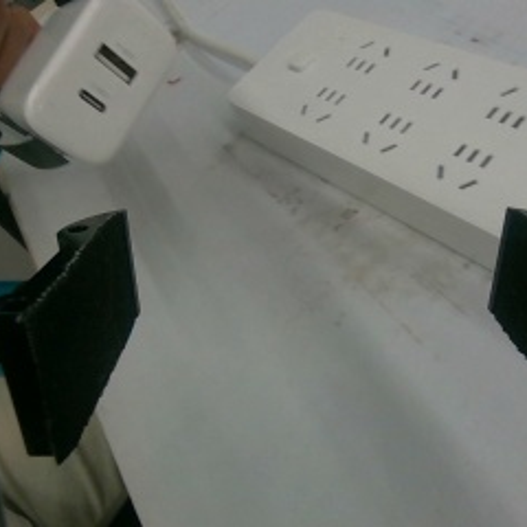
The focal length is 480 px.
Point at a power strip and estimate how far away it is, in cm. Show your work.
Position in the image: (449, 135)
Edges: (433, 237), (486, 60)
Span in the image = √((486 - 433)² + (237 - 60)²) = 185 px
Real span ≈ 9.2 cm
Distance = focal length · real span / span in the image = 480 · 9.2 / 185 = 23.9 cm
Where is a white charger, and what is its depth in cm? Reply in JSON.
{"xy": [86, 75], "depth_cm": 13.1}
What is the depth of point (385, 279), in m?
0.226
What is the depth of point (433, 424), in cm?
19.0
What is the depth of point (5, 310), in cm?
7.1
